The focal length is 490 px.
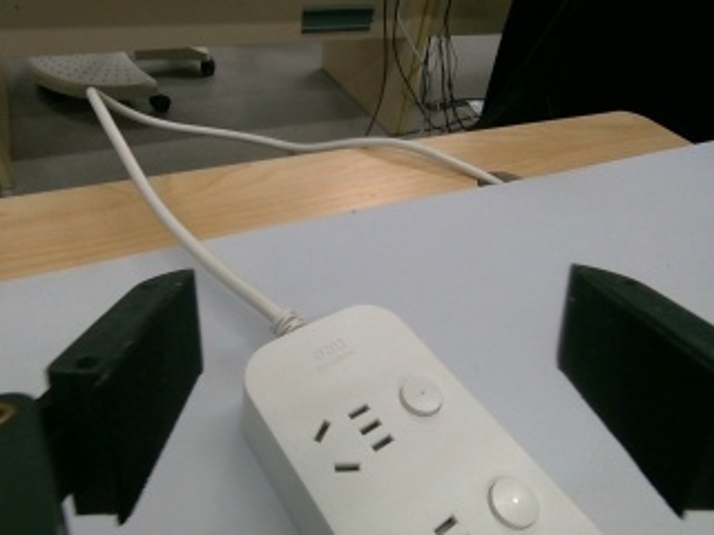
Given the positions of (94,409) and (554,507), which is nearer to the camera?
(94,409)

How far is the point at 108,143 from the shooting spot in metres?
1.381

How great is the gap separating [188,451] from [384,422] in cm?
7.3

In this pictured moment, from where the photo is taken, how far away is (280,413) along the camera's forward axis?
0.154 metres

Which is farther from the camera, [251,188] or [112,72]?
[112,72]

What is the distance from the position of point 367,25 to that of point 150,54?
2.877ft

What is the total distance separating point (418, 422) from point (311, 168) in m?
0.234

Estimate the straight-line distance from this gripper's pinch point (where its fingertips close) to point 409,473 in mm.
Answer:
65

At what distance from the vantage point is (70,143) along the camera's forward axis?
1359 mm

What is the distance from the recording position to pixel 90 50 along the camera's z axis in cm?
107.7

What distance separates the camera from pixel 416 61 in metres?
1.446

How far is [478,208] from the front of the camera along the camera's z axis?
0.310 metres

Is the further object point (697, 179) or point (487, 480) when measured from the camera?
point (697, 179)

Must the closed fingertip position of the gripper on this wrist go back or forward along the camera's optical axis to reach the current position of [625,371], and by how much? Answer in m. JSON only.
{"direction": "back", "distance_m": 0.030}

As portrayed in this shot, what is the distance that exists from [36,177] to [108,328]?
1.436 m

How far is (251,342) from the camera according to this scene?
0.210 metres

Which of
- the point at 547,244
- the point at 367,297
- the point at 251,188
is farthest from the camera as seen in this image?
the point at 251,188

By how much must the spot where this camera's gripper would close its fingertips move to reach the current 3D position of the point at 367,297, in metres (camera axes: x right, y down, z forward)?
(0.001, 0.007, 0.127)

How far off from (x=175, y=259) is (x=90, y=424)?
184mm

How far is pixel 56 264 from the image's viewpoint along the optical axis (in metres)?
0.250

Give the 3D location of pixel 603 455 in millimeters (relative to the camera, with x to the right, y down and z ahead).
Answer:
(99, 76, 199)

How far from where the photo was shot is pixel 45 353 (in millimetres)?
190

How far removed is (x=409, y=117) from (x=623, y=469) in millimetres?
1501

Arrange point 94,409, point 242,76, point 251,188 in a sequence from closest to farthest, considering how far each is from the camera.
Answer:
1. point 94,409
2. point 251,188
3. point 242,76

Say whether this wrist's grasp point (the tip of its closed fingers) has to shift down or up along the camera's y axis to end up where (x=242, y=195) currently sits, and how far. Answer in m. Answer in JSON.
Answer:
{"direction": "up", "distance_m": 0.055}

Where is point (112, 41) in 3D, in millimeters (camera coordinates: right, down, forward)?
(-567, -526, 1087)

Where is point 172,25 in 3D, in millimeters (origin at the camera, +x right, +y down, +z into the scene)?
(-438, -576, 1123)
